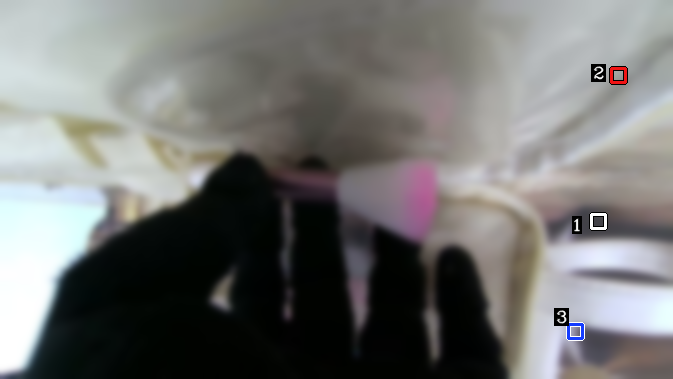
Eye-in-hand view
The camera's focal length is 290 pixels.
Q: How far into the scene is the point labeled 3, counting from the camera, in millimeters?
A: Approximately 380 mm
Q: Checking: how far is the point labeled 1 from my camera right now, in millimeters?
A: Approximately 396 mm
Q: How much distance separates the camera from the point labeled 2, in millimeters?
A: Approximately 71 mm
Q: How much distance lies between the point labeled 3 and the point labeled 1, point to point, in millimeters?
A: Approximately 153 mm
